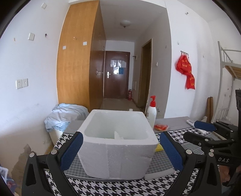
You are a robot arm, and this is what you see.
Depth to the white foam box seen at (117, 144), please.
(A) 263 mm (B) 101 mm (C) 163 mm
C
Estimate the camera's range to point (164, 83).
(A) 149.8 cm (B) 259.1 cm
A
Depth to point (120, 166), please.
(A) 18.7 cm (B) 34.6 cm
A
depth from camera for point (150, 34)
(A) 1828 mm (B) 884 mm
A
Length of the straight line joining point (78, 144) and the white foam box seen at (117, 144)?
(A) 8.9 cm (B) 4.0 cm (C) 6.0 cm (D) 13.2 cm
A
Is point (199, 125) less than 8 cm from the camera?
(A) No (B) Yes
A
